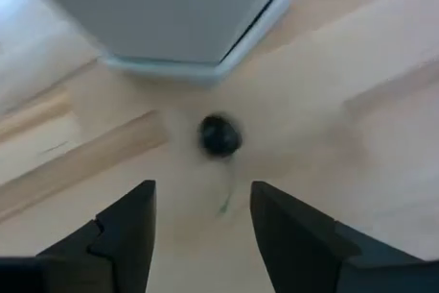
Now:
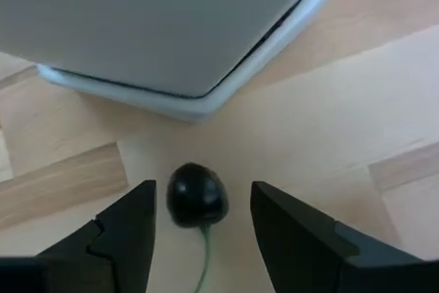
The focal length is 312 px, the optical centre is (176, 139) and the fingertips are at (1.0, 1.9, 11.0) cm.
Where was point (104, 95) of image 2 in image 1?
[146, 71]
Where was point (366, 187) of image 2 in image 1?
[342, 119]
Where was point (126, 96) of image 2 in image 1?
[162, 70]
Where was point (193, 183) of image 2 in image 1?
[214, 129]
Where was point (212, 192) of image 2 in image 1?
[229, 133]
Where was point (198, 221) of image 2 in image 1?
[219, 155]
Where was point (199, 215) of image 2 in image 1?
[220, 151]
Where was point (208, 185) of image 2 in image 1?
[225, 128]
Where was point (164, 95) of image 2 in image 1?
[189, 65]
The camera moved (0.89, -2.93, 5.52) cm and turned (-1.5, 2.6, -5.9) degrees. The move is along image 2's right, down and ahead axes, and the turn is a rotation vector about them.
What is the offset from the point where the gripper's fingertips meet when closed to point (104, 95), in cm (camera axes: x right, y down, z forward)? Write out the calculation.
Same point in image 1: (146, 71)
Lens distortion: small
Corrected for the turn = (146, 71) rotated by (1.5, -2.6, 5.9) degrees = (139, 59)
Disparity in y = 59 − 95 = -36 px
Pixels from centre = 59 − 139 = -80 px
Depth = (focal length × move down − pixels from centre × move ahead) / disparity = (312 × (-2.93) − (-80) × 5.52) / (-36) = (-914.16 − (-441.6)) / (-36) = -472.56 / (-36) = 13.1 cm
Right of the camera = (x − centre x) × depth / focal length = (104 − 176) × 13.1 / 312 = -3.0 cm
Down from the camera = (y − centre y) × depth / focal length = (95 − 139) × 13.1 / 312 = -1.8 cm
From the fingertips = (right, down, depth) − fingertips = (-3.0, -1.8, 13.1) − (1.0, 1.9, 11.0) = (-4.0, -3.7, 2.1) cm
Between the fingers? no
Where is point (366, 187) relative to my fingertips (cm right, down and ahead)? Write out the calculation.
Same point in image 1: (342, 119)
Lens distortion: small
Corrected for the turn = (342, 119) rotated by (1.5, -2.6, 5.9) degrees = (326, 127)
Disparity in y = 127 − 187 = -60 px
Pixels from centre = 127 − 139 = -12 px
Depth = (focal length × move down − pixels from centre × move ahead) / disparity = (312 × (-2.93) − (-12) × 5.52) / (-60) = (-914.16 − (-66.24)) / (-60) = -847.92 / (-60) = 14.1 cm
Right of the camera = (x − centre x) × depth / focal length = (366 − 176) × 14.1 / 312 = 8.6 cm
Down from the camera = (y − centre y) × depth / focal length = (187 − 139) × 14.1 / 312 = 2.2 cm
From the fingertips = (right, down, depth) − fingertips = (8.6, 2.2, 14.1) − (1.0, 1.9, 11.0) = (7.6, 0.3, 3.1) cm
Between the fingers? no
